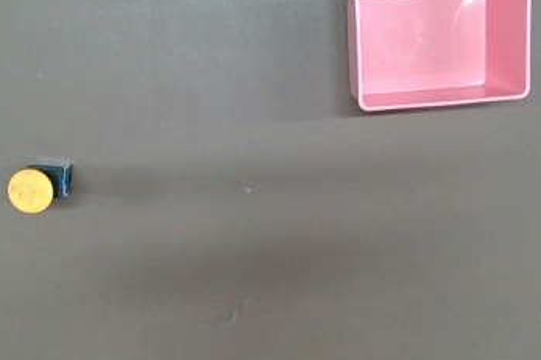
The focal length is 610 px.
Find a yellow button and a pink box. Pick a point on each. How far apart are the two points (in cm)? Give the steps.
Yellow button: pixel (31, 192), depth ≈ 52.4 cm
Pink box: pixel (437, 38), depth ≈ 56.5 cm
Gap in the image plane ≈ 39.6 cm
Depth gap = 56.5 − 52.4 = 4.1 cm
Distance = √(gap in the image plane² + depth gap²) = √(39.6² + 4.1²) = 39.8 cm
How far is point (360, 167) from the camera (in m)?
0.592
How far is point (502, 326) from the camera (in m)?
0.623
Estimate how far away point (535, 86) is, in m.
0.572
